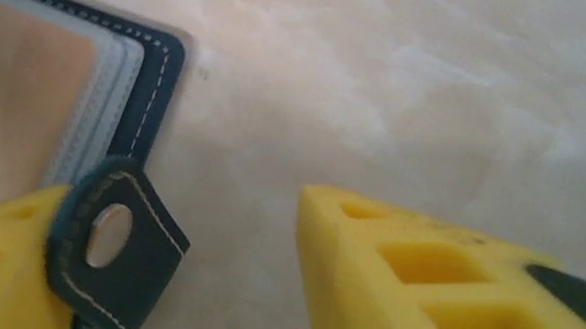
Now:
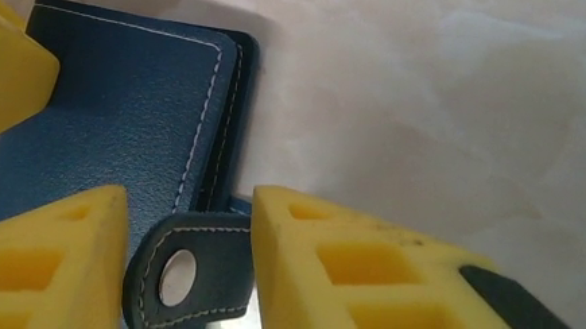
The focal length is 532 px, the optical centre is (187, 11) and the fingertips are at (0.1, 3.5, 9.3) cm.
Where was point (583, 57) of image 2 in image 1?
[507, 103]
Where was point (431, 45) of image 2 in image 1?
[381, 74]
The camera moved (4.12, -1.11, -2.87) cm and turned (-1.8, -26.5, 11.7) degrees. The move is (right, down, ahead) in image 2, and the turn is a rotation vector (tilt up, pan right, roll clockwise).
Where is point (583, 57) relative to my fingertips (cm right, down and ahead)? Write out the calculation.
In image 1: (507, 103)
Lens distortion: small
With the camera's turn undone = (507, 103) rotated by (1.8, 26.5, -11.7) degrees = (1041, -6)
Parallax in x = 1041 − 583 = 458 px
Pixels from centre = 1041 − 187 = 854 px
Depth = (focal length × move right − pixels from centre × move ahead) ÷ parallax = (532 × 4.12 − 854 × (-2.87)) ÷ 458 = (2191.84 − (-2450.98)) ÷ 458 = 4642.82 ÷ 458 = 10.1 cm
Right of the camera = (x − centre x) × depth ÷ focal length = (583 − 187) × 10.1 ÷ 532 = 7.5 cm
Down from the camera = (y − centre y) × depth ÷ focal length = (57 − 11) × 10.1 ÷ 532 = 0.9 cm
From the fingertips = (right, down, depth) − fingertips = (7.5, 0.9, 10.1) − (0.1, 3.5, 9.3) = (7.4, -2.6, 0.8) cm
Between the fingers? no
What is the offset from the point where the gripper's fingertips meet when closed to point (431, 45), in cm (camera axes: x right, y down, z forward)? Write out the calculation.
In image 1: (381, 74)
Lens distortion: small
With the camera's turn undone = (381, 74) rotated by (1.8, 26.5, -11.7) degrees = (757, -10)
Parallax in x = 757 − 431 = 326 px
Pixels from centre = 757 − 187 = 570 px
Depth = (focal length × move right − pixels from centre × move ahead) ÷ parallax = (532 × 4.12 − 570 × (-2.87)) ÷ 326 = (2191.84 − (-1635.9)) ÷ 326 = 3827.74 ÷ 326 = 11.7 cm
Right of the camera = (x − centre x) × depth ÷ focal length = (431 − 187) × 11.7 ÷ 532 = 5.4 cm
Down from the camera = (y − centre y) × depth ÷ focal length = (45 − 11) × 11.7 ÷ 532 = 0.7 cm
From the fingertips = (right, down, depth) − fingertips = (5.4, 0.7, 11.7) − (0.1, 3.5, 9.3) = (5.3, -2.8, 2.4) cm
Between the fingers? no
